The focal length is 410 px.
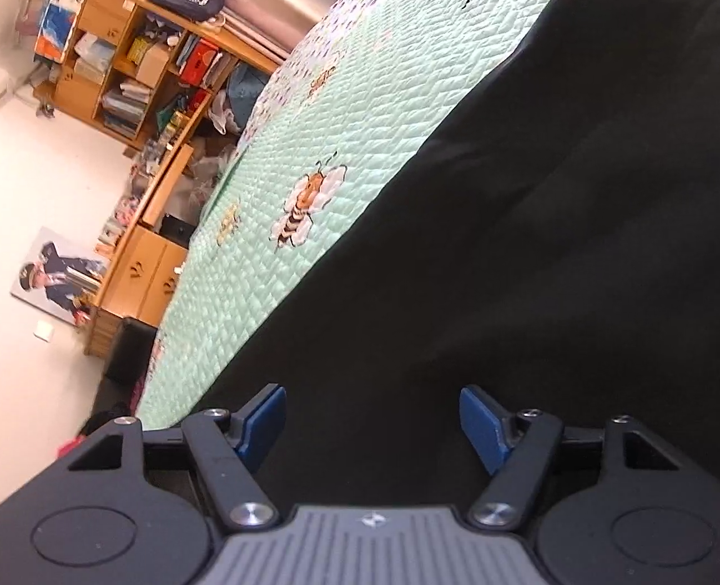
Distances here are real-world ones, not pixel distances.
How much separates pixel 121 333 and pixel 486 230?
1.383m

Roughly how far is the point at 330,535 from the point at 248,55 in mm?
2304

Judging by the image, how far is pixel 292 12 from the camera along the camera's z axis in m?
1.817

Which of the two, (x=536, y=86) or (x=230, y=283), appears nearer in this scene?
(x=536, y=86)

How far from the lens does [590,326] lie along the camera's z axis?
11.8cm

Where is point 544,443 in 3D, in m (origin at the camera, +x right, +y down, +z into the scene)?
(0.038, 0.031, 0.076)

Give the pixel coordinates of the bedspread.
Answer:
[318,127]

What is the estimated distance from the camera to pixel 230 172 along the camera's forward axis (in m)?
0.971

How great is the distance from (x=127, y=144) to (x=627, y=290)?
9.328 ft

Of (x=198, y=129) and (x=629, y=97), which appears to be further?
(x=198, y=129)

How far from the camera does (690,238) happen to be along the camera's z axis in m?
0.097

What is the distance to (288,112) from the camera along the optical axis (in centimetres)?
78.7

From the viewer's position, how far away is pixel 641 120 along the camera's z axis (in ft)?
0.395

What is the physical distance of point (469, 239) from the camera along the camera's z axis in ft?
0.572

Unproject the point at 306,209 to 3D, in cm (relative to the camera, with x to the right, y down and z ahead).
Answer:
(-5.3, -8.2, 40.3)

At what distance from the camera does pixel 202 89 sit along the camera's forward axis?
2.013 meters

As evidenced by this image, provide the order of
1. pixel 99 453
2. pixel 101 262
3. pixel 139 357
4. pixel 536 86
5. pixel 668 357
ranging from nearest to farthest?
pixel 99 453, pixel 668 357, pixel 536 86, pixel 139 357, pixel 101 262

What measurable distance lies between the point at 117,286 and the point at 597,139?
1584 mm
